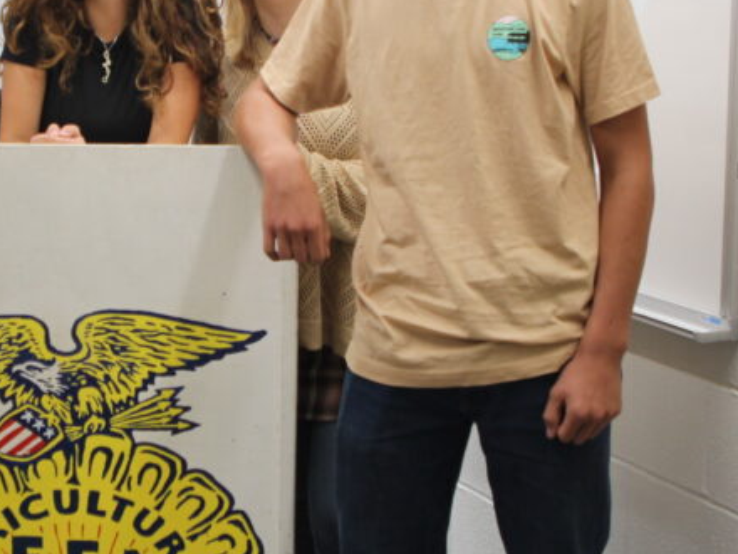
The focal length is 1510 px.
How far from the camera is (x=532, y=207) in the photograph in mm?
1806

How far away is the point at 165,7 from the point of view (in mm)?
2257

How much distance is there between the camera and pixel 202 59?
2267 millimetres

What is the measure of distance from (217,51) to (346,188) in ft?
1.00

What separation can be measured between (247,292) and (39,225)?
31cm

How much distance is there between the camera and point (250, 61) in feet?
7.73

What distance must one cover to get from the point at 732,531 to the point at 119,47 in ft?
3.82

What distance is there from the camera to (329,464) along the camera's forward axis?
2.39m

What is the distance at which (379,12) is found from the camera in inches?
72.4

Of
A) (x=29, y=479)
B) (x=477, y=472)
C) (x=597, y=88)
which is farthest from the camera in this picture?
(x=477, y=472)

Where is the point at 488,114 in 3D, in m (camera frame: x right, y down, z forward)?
(0.14, -0.19, 1.79)

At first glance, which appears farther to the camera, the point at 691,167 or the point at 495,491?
the point at 691,167

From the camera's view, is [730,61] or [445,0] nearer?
[445,0]

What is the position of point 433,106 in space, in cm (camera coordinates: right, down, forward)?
(8, -20, 181)

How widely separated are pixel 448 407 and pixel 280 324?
331 millimetres

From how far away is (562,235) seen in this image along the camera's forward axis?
71.4 inches

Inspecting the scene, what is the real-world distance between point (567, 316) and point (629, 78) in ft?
0.95

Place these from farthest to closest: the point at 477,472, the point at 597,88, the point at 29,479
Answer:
the point at 477,472 → the point at 29,479 → the point at 597,88

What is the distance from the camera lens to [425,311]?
6.03 feet

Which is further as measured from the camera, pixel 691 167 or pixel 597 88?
pixel 691 167

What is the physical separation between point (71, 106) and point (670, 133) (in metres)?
0.92

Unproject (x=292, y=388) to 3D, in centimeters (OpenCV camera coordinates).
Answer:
(-11, 16, 216)

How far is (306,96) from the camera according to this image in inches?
78.1
